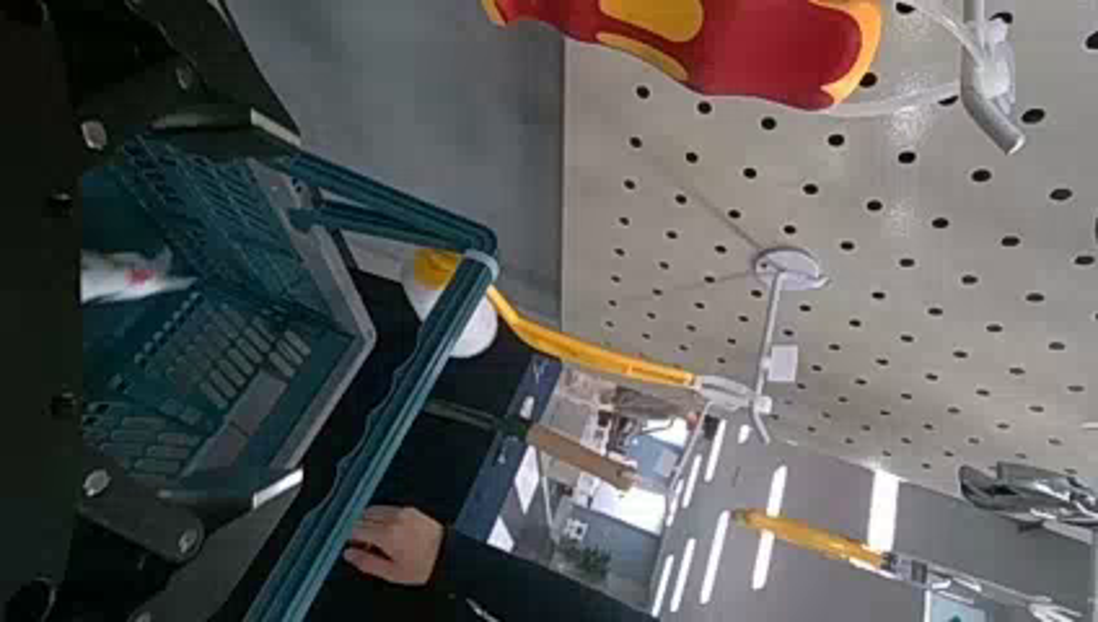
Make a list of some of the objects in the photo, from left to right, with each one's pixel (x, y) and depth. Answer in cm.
teal plastic shopping basket: [291, 172], 26.0 cm
yellow handled tool: [433, 268], 27.1 cm
metal pegboard hook: [780, 270], 31.1 cm

